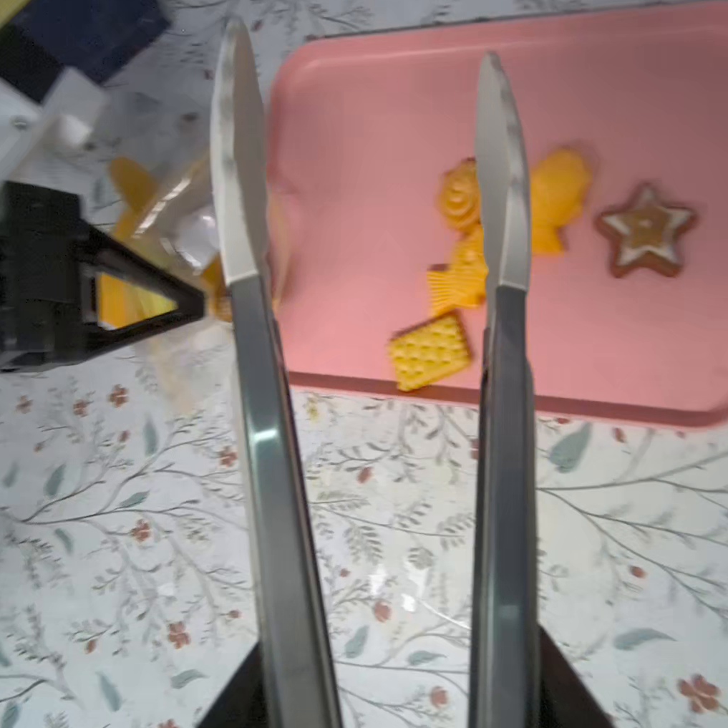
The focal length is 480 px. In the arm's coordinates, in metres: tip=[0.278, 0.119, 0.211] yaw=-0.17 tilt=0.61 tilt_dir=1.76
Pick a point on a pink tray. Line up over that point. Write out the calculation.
Pink tray: pixel (654, 86)
Going straight down, the gripper lands at: (414, 651)
Error right in the picture ≈ 0.094 m
Error up in the picture ≈ 0.224 m
Picture right, in the arm's axes = (cos(yaw), sin(yaw)) = (cos(-0.17), sin(-0.17)) = (0.986, -0.169)
Picture up, in the arm's axes = (-sin(yaw), cos(yaw)) = (0.169, 0.986)
Move = error right × picture right + error up × picture up = 0.094 × (0.986, -0.169) + 0.224 × (0.169, 0.986) = (0.131, 0.205) m
Goal = tip + move = (0.278, 0.119) + (0.131, 0.205) = (0.409, 0.324) m
Distance to move = √(0.131² + 0.205²) = 0.243 m
Lined up already (within 0.02 m)? 0.243 ≥ 0.02, so no
